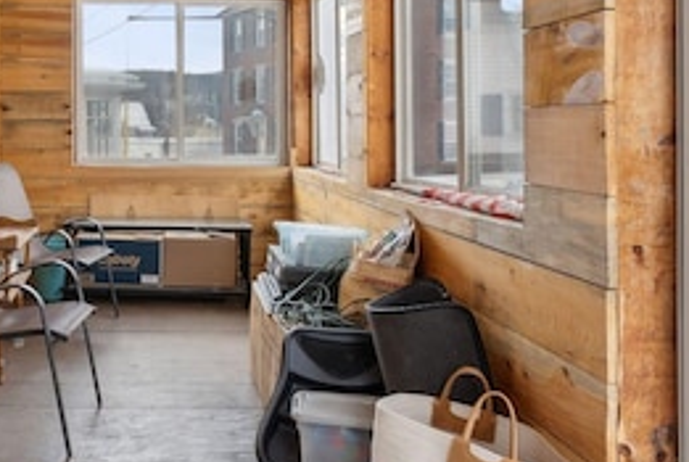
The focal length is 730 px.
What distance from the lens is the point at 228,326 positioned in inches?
170

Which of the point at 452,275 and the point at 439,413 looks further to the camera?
the point at 452,275

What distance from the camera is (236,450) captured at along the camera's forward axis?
105 inches

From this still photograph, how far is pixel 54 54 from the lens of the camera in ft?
15.2

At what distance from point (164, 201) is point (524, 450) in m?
3.43

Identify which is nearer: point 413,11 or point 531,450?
point 531,450

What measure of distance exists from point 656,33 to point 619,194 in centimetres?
35

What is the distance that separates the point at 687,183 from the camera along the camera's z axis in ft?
5.72

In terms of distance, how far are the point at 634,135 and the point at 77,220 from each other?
12.1 feet

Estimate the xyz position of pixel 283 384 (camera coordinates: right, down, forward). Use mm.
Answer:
(-210, 465, 2354)

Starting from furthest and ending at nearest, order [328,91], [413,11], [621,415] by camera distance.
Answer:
[328,91] → [413,11] → [621,415]

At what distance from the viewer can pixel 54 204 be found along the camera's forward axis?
4755 mm

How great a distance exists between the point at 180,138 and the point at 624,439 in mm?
3865

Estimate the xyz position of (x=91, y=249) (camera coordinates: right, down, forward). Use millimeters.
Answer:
(-1458, 117, 4015)

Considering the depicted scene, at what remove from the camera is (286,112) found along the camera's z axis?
518 cm

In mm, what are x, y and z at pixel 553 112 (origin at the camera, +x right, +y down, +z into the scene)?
(476, -300, 1928)

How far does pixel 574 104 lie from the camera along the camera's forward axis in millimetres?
1840

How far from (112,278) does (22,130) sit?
1235mm

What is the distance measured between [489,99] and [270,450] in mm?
1402

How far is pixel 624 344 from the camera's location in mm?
1789

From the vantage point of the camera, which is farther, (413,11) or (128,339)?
(128,339)

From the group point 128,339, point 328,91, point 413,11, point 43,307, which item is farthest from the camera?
point 328,91

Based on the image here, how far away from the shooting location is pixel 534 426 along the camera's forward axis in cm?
207
